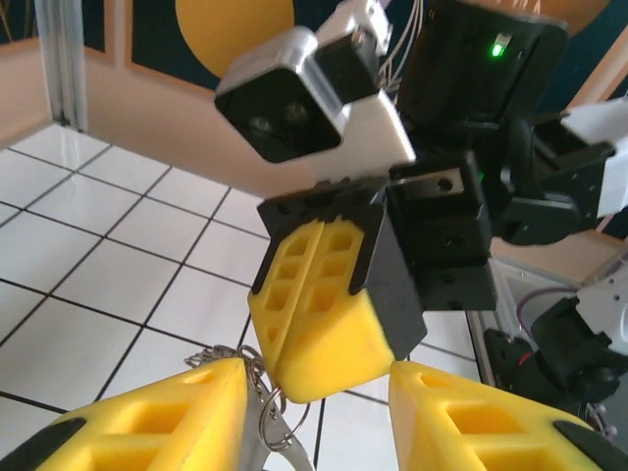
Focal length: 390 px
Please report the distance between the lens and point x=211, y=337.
41.5 cm.
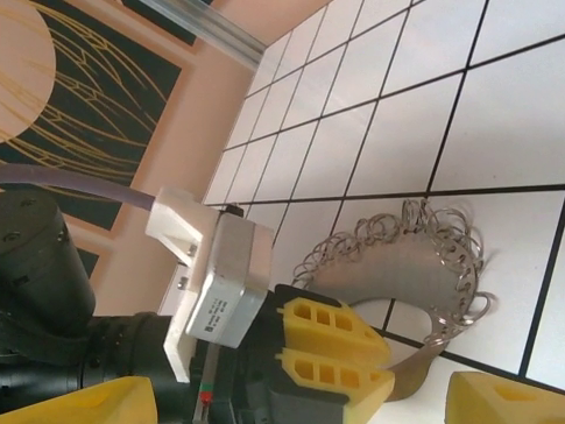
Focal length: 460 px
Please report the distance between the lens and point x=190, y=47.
82.1 cm.
